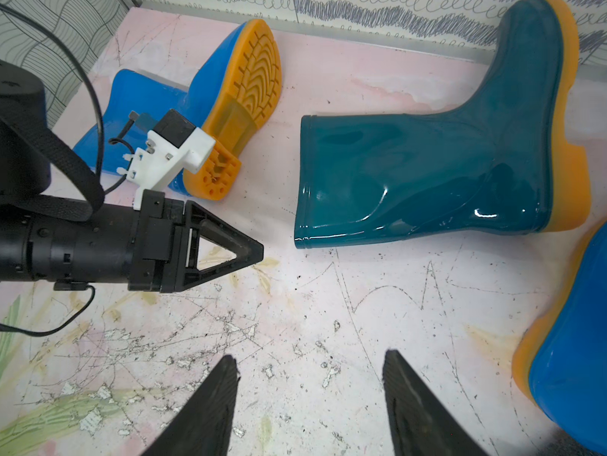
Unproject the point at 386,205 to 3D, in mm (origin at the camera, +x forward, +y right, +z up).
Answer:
(245, 80, 20)

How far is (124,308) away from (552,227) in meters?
0.48

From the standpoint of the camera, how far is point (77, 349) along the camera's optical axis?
0.34 m

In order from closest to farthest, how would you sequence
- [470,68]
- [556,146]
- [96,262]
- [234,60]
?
[96,262] < [556,146] < [234,60] < [470,68]

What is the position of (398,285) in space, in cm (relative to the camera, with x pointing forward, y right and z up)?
(28.5, 10.6, -6.0)

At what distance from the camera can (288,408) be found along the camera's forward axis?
274 mm

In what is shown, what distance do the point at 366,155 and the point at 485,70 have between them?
225 mm

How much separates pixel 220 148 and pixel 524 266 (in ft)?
1.20

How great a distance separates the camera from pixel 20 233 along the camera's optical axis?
15.1 centimetres

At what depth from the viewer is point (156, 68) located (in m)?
0.46

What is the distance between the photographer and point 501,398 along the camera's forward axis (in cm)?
24.2

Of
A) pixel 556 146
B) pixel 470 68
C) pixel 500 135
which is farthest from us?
pixel 470 68

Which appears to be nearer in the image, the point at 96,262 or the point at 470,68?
the point at 96,262

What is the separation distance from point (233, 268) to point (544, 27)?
1.262ft

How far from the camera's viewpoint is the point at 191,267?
0.671 ft

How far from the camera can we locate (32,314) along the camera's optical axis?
36.5 centimetres

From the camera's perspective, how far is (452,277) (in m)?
0.28

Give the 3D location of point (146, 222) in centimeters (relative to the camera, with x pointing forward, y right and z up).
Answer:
(17.7, -10.8, 0.4)

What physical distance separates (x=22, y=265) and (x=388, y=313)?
29.6 centimetres

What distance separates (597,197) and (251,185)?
39.8 cm

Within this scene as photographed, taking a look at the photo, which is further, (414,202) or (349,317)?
(349,317)

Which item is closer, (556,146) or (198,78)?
(556,146)

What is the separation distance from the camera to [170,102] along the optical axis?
0.39m
